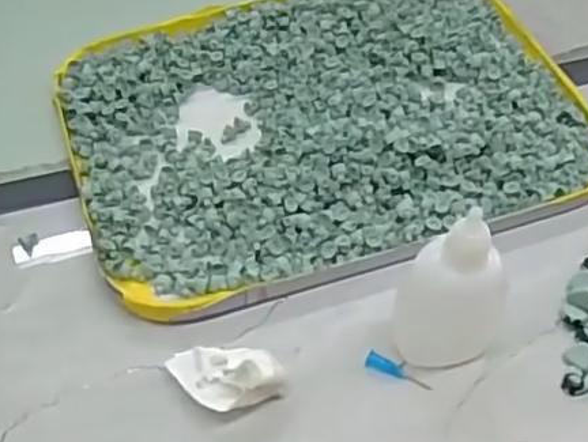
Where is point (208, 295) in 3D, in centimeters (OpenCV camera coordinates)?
(-3.9, 3.5, 35.8)

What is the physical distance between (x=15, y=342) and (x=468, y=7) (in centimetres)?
33.2

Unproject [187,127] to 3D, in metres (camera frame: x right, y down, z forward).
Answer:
(-0.060, -0.053, 0.431)

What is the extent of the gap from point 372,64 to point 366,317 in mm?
161

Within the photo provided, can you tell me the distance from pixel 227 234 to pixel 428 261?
4.38 inches

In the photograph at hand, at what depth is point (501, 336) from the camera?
36.5 cm

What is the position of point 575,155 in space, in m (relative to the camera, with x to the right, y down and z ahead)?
(0.144, -0.034, 0.407)

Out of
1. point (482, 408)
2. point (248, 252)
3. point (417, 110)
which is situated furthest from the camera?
point (417, 110)

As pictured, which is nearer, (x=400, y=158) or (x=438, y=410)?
(x=438, y=410)

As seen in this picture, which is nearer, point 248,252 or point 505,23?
point 248,252

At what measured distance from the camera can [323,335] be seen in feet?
1.182

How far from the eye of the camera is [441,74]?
453 mm

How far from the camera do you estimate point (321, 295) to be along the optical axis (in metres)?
0.373

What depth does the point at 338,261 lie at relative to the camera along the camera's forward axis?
0.370 m

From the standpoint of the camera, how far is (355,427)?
1.091ft

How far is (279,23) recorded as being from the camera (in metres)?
0.471

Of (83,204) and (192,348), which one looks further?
(83,204)

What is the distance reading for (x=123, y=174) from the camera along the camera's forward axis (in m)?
0.407

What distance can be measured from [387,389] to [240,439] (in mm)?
68

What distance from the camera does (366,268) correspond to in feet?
1.223

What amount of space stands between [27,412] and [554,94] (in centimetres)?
32.2

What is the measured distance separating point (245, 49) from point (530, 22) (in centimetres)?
18.2

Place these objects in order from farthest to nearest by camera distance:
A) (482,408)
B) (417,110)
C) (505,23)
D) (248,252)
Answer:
1. (505,23)
2. (417,110)
3. (248,252)
4. (482,408)
